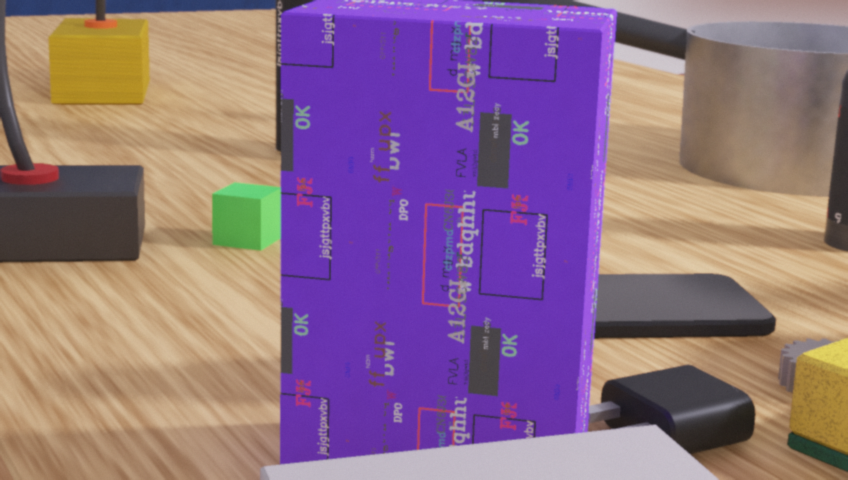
(1) Depth estimate for the block at (246, 216), please.
Solution: 73.2 cm
(2) Checking: how far is the spot at (127, 33) from my camera right now?
Solution: 112.7 cm
(3) camera to the spot at (220, 350) distance pls
Solution: 58.8 cm
(4) Checking: how far is the plug at (678, 407) from my camera right now?
Solution: 49.2 cm
(5) The spot at (170, 330) is how far from the camera?
Solution: 61.0 cm
